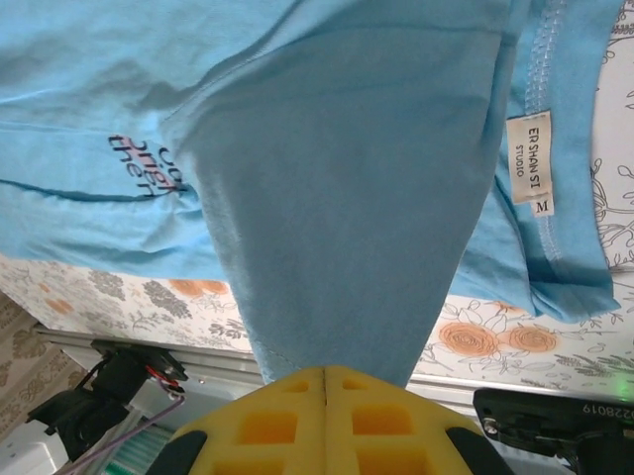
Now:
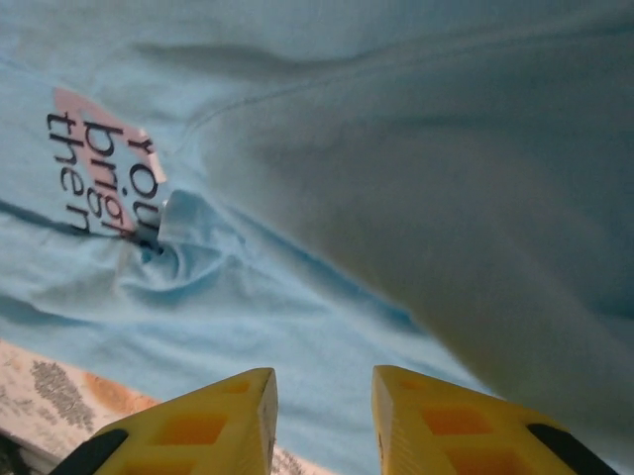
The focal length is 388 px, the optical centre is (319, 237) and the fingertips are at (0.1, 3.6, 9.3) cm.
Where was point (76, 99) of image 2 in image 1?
[112, 133]
